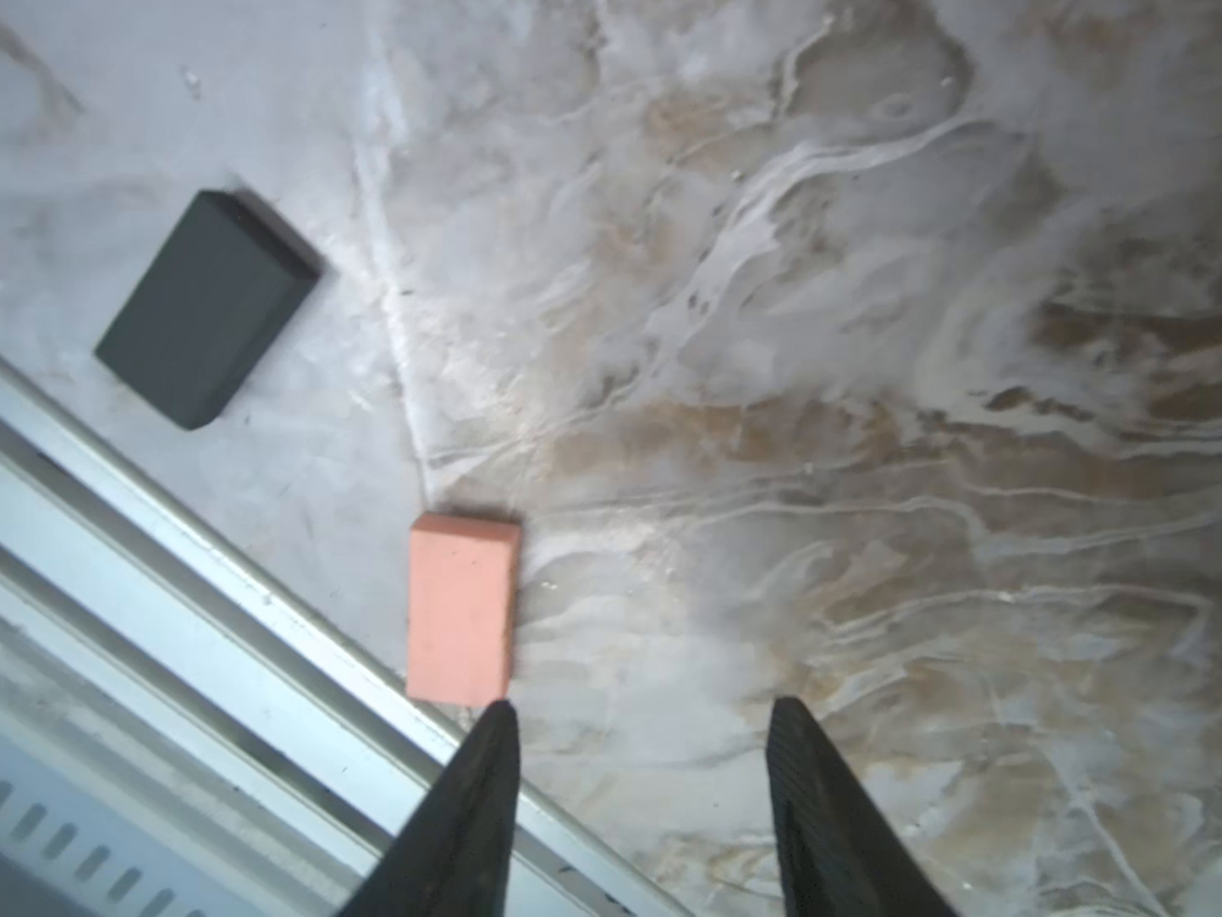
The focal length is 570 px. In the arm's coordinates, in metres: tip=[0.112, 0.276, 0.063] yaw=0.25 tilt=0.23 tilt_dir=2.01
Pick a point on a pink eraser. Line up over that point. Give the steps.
Pink eraser: at (464, 551)
Where the gripper would land: (659, 572)
Gap right in the image ≈ -0.045 m
Gap up in the image ≈ 0.009 m
Image right, in the arm's axes = (cos(yaw), sin(yaw)) = (cos(0.25), sin(0.25)) = (0.969, 0.247)
Image up, in the arm's axes = (-sin(yaw), cos(yaw)) = (-0.247, 0.969)
Move = gap right × image right + gap up × image up = -0.045 × (0.969, 0.247) + 0.009 × (-0.247, 0.969) = (-0.046, -0.002) m
New position = tip + move = (0.112, 0.276) + (-0.046, -0.002) = (0.066, 0.274) m
Distance to move = √((-0.046)² + (-0.002)²) = 0.046 m
Lined up before the move (within 0.02 m)? 0.046 ≥ 0.02, so no
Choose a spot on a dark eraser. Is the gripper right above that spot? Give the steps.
Dark eraser: at (221, 290)
Where the gripper would land: (659, 572)
Gap right in the image ≈ -0.092 m
Gap up in the image ≈ 0.065 m
Image right, in the arm's axes = (cos(yaw), sin(yaw)) = (cos(0.25), sin(0.25)) = (0.969, 0.247)
Image up, in the arm's axes = (-sin(yaw), cos(yaw)) = (-0.247, 0.969)
Move = gap right × image right + gap up × image up = -0.092 × (0.969, 0.247) + 0.065 × (-0.247, 0.969) = (-0.105, 0.040) m
New position = tip + move = (0.112, 0.276) + (-0.105, 0.040) = (0.007, 0.316) m
Distance to move = √((-0.105)² + 0.040²) = 0.112 m
Lined up (within 0.02 m)? 0.112 ≥ 0.02, so no
